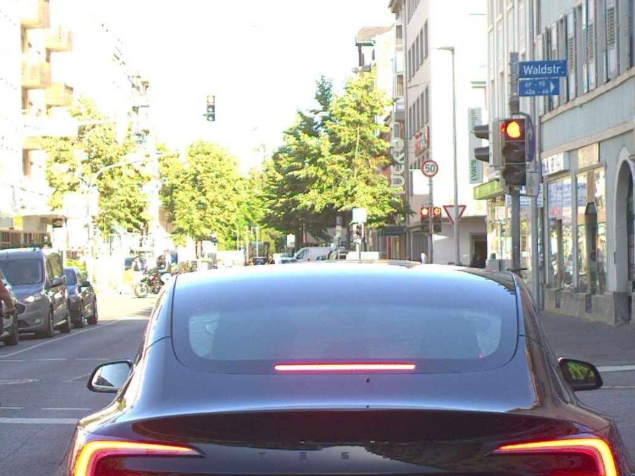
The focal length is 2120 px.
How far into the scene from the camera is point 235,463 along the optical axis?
5.73 meters

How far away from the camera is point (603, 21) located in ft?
152

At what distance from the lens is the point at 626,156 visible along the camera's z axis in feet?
144

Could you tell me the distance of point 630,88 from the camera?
141ft

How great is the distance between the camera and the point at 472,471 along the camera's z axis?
5.81m

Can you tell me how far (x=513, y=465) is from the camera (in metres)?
5.65

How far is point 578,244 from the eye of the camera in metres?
52.2

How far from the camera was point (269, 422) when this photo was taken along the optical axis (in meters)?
5.85
